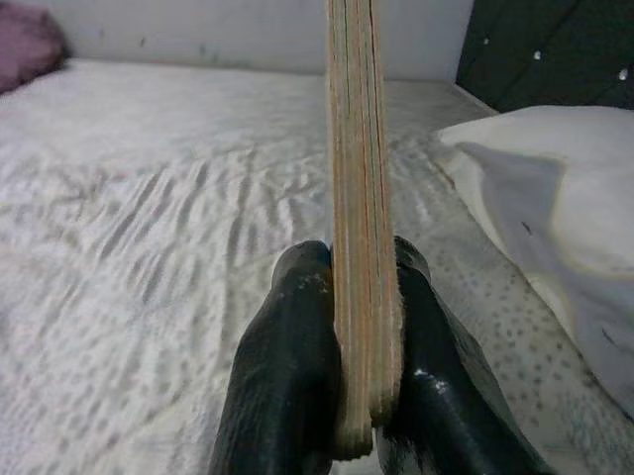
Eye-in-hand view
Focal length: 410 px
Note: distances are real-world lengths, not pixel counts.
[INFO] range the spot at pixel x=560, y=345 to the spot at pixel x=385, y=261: 42.6 cm
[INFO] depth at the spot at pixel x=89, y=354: 34.9 cm
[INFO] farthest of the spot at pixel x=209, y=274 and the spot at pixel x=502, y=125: the spot at pixel x=502, y=125
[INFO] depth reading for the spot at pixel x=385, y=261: 6.6 cm
